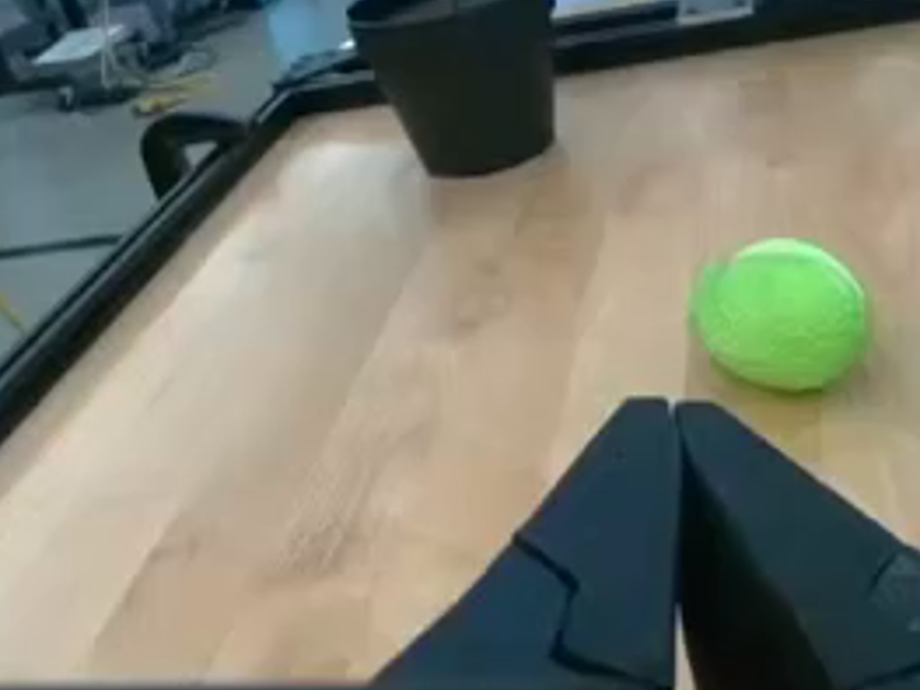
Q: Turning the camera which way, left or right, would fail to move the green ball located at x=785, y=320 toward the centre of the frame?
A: left
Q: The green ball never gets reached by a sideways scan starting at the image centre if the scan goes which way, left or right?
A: left
